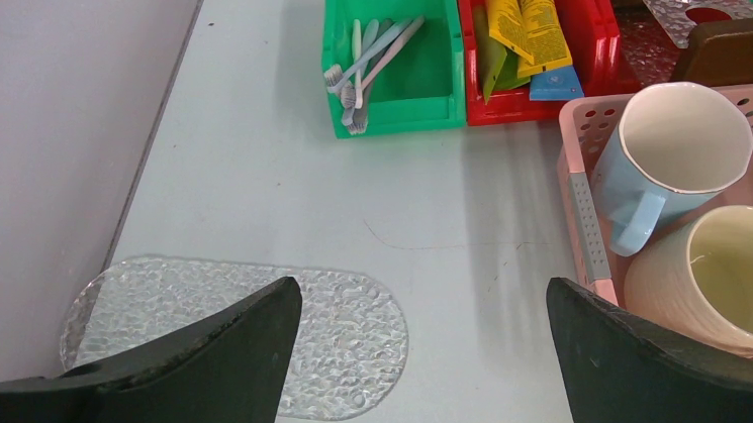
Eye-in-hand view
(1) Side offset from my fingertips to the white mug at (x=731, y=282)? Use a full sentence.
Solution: Seen from the wrist camera, the white mug at (x=731, y=282) is offset from the fingertips by 24.3 cm right.
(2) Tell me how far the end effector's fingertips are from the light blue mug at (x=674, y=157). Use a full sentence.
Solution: The gap from the gripper tips to the light blue mug at (x=674, y=157) is around 25.9 cm.
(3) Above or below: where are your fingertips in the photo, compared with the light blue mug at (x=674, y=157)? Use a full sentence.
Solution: In the photo, the fingertips are below the light blue mug at (x=674, y=157).
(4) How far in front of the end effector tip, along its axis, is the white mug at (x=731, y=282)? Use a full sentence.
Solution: The white mug at (x=731, y=282) lies ahead of the gripper tips, along the gripper axis, by 10.9 cm.
